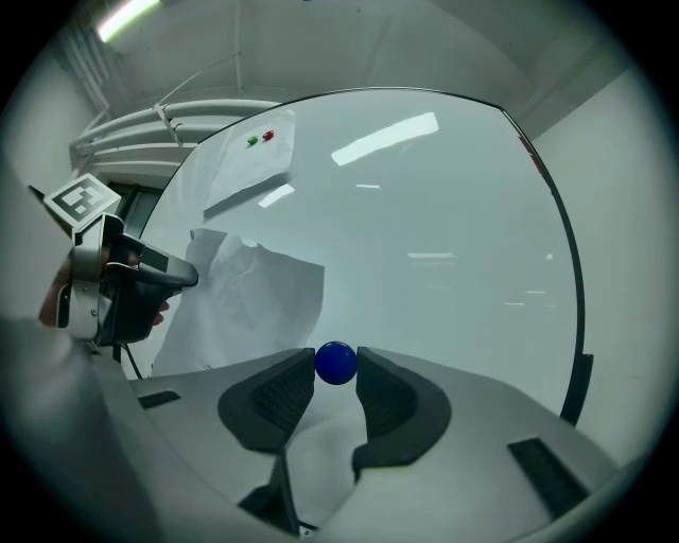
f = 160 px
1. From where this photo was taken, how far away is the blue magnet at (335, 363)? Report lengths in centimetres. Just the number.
9.9
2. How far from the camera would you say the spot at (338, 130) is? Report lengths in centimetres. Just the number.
23.6
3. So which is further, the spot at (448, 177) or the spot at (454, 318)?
spot at (448, 177)
